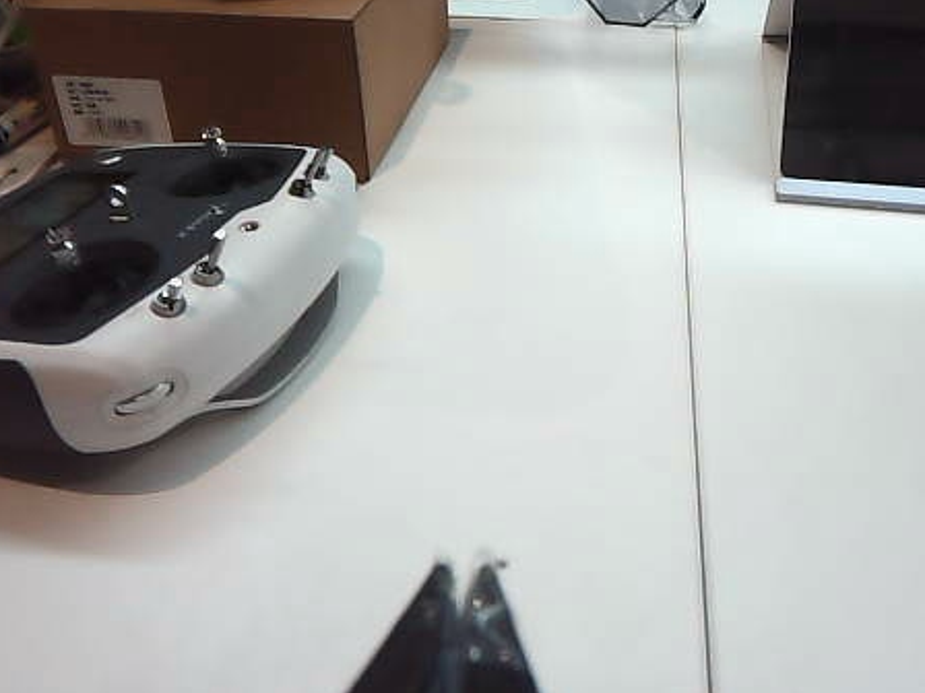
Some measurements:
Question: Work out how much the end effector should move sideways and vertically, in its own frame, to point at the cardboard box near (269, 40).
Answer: 14.5 cm to the left / 3.4 cm down

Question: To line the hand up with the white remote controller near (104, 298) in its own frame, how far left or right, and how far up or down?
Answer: 14.6 cm to the left / 7.0 cm down

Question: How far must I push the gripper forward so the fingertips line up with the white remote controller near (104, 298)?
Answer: 17.8 cm

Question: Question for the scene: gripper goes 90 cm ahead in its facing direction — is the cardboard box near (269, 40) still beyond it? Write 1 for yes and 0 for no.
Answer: 0

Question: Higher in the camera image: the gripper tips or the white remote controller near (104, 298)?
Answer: the white remote controller near (104, 298)

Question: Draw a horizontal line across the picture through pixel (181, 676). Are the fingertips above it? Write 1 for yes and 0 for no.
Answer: 1

